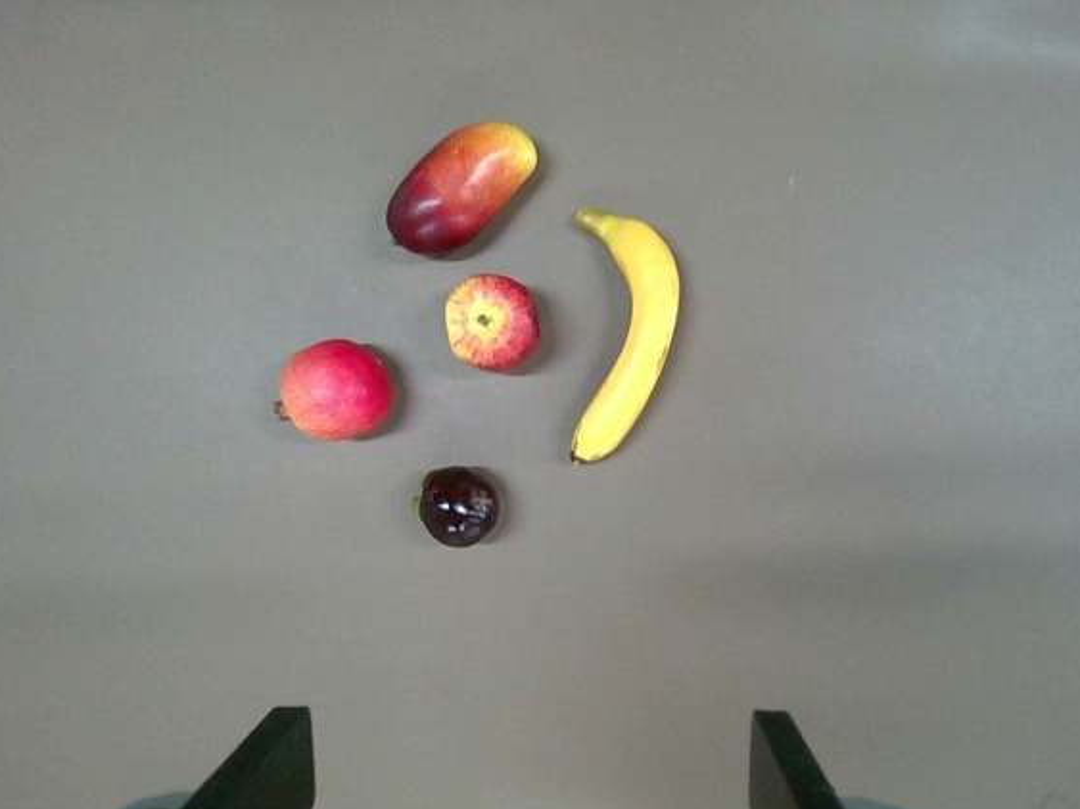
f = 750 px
Is it wrong to say the plain red fruit at (334, 382) isn't to the right of the banana? no
If someone looks at this photo as it is, which side, left or right, should they search for the plain red fruit at (334, 382)? left
If x runs from the photo's left edge rightward, is the banana's x minus the small dark round fruit at (459, 503)'s x negative? no
Working up from the photo's lower edge, would the small dark round fruit at (459, 503) be met later than the banana? no
